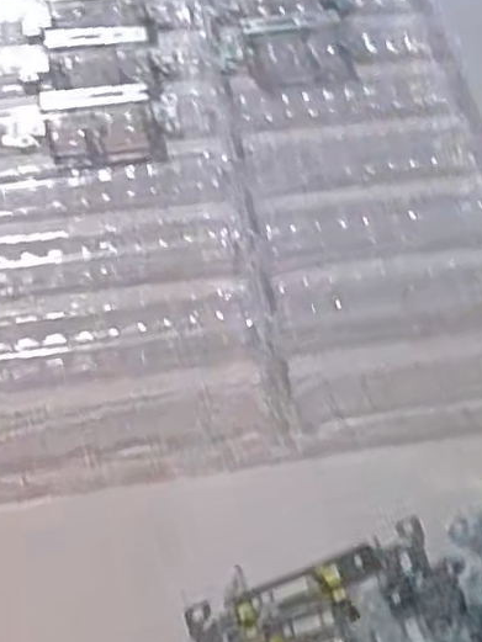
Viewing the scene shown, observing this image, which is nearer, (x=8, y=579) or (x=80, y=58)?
(x=8, y=579)

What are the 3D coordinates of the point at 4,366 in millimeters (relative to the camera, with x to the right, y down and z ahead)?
(-123, 22, 395)

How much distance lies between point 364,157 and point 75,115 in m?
0.19

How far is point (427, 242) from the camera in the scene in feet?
1.45

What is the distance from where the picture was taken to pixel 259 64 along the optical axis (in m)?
0.50

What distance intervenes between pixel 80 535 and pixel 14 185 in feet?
0.67

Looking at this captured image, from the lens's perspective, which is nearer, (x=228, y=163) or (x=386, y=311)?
(x=386, y=311)

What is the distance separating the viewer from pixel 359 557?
1.184 feet

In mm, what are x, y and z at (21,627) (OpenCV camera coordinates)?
(-116, 157, 424)

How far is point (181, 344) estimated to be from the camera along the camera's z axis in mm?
409

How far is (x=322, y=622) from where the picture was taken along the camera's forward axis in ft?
1.14

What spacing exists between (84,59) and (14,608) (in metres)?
0.33

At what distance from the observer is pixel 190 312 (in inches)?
16.43

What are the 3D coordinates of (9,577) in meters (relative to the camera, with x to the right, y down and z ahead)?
(-0.121, 0.130, 0.416)

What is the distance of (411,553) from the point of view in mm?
343

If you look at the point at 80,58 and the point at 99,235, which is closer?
the point at 99,235

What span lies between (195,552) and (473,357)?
0.605ft

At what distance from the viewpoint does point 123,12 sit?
524 millimetres

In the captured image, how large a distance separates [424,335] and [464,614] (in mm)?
137

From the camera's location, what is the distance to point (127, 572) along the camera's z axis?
1.413ft

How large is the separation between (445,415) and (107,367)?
176 mm
